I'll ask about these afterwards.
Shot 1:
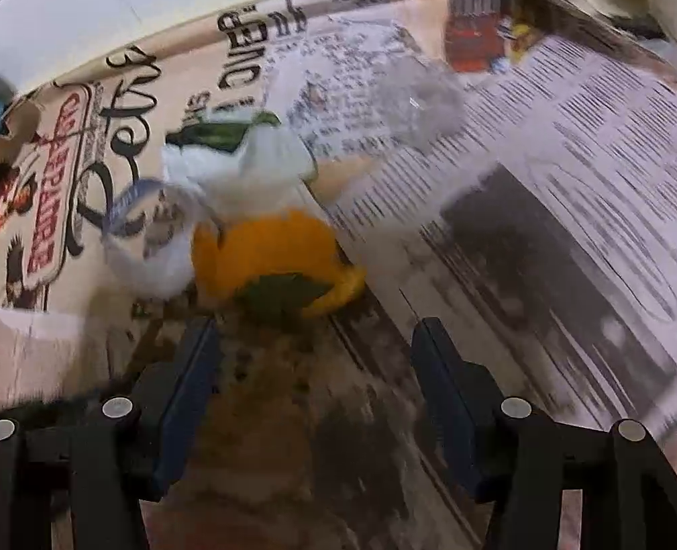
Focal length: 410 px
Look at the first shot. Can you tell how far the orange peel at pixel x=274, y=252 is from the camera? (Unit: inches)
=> 8 inches.
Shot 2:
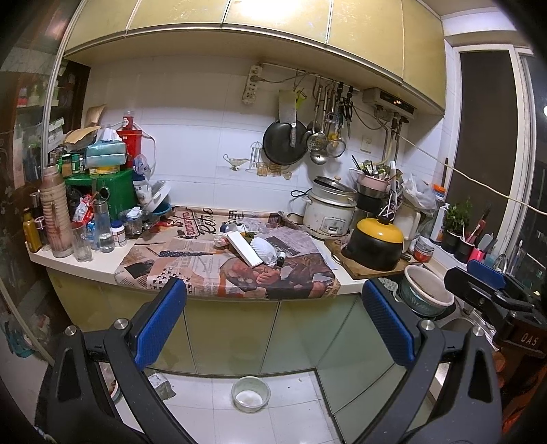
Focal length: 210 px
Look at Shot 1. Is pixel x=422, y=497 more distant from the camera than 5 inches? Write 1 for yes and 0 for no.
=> 1
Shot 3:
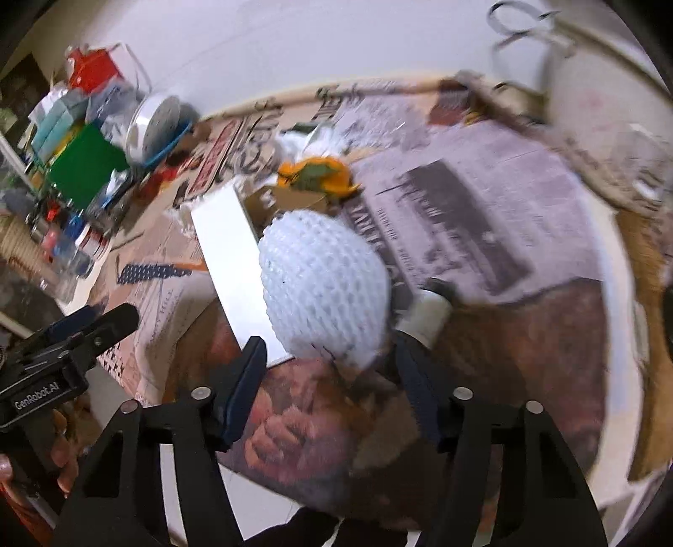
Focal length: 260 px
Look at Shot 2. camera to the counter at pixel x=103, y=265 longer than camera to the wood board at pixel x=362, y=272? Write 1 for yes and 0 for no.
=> 0
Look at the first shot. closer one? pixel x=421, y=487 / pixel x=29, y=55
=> Pixel x=421, y=487.
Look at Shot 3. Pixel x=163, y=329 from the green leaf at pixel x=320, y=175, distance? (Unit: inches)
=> 10 inches.
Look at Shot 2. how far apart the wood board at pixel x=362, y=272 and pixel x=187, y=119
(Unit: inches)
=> 40 inches.
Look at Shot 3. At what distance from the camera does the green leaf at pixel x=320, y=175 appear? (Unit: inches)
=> 10 inches.
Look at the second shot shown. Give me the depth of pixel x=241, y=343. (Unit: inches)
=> 30 inches.
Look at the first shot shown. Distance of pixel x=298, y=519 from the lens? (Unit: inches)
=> 7 inches.
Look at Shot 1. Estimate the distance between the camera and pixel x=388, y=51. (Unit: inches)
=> 11 inches.
